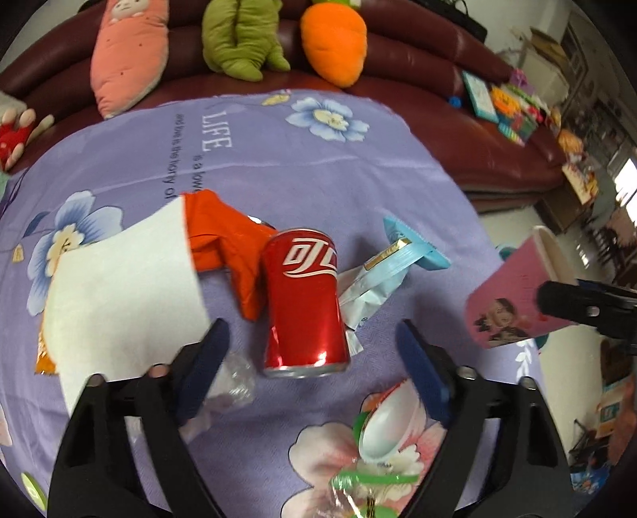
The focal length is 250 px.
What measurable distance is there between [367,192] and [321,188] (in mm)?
53

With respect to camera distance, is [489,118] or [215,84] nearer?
[215,84]

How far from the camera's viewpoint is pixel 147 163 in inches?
9.44

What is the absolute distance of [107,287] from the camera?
0.127 m

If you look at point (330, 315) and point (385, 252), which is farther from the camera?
point (385, 252)

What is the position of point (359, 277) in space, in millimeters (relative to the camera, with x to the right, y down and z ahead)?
(34, 13, 172)

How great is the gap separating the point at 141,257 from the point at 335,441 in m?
0.189

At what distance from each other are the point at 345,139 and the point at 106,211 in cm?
32.7

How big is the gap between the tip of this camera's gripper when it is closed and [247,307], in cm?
6.2

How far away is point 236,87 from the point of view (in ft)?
1.569

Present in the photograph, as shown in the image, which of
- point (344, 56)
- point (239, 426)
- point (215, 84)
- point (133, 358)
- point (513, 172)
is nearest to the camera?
point (133, 358)

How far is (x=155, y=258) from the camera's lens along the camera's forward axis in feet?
0.445

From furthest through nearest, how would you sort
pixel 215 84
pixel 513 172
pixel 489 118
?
pixel 489 118 > pixel 513 172 > pixel 215 84

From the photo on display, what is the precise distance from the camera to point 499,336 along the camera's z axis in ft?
0.425

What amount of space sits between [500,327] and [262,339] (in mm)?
174

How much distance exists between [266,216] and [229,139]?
143mm

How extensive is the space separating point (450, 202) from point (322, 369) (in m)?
0.291

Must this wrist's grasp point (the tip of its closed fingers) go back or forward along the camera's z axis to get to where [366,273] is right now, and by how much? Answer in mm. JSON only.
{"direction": "forward", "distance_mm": 38}

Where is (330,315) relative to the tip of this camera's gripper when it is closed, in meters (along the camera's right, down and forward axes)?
(0.011, -0.003, 0.006)

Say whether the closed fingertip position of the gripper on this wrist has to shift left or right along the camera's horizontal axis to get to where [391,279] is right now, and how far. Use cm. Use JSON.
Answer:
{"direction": "right", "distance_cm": 6.0}

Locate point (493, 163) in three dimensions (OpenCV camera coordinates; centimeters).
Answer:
(61.7, -32.5, 61.3)

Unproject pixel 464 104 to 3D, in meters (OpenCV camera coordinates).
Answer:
(0.828, -0.831, 0.933)

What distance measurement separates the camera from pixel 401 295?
0.694 ft

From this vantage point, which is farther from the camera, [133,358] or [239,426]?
[239,426]

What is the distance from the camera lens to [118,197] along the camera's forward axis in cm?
20.8

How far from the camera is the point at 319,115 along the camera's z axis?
0.346 metres

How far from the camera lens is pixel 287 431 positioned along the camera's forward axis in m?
0.142
